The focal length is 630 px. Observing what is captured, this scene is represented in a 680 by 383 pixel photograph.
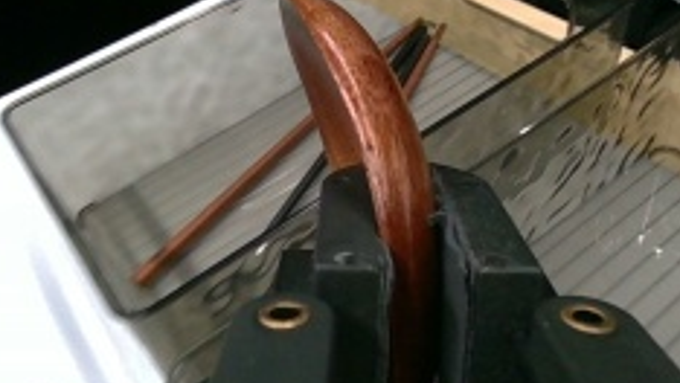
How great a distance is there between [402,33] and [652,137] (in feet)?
0.554

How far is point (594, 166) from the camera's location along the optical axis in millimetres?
286

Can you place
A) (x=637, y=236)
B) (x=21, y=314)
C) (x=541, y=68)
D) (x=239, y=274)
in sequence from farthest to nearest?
(x=21, y=314)
(x=637, y=236)
(x=541, y=68)
(x=239, y=274)

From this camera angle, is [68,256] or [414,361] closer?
[414,361]

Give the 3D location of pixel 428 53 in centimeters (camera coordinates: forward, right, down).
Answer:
(39.0, 5.5, -8.6)

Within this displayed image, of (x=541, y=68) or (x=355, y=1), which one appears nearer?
(x=541, y=68)

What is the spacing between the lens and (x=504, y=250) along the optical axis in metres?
0.074

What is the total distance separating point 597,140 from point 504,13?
0.147 metres

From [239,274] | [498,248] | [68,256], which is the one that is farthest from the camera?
[68,256]

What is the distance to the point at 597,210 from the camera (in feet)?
0.966

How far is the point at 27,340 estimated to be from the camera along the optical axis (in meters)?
0.294

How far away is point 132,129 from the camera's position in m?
0.339

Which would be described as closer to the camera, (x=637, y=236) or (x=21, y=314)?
(x=637, y=236)

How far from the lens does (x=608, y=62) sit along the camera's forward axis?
0.295 m

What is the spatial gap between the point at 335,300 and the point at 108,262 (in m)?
0.268

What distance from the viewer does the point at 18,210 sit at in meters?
0.357

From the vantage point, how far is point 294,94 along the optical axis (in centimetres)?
38.5

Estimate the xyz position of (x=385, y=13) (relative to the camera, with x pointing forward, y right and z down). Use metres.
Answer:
(0.403, 0.029, -0.115)

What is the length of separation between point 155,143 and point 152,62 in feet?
0.161

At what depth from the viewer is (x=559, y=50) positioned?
263 mm

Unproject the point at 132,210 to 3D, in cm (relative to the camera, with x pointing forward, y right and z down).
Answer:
(34.2, -11.2, 1.0)

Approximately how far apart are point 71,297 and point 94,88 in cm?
10.4
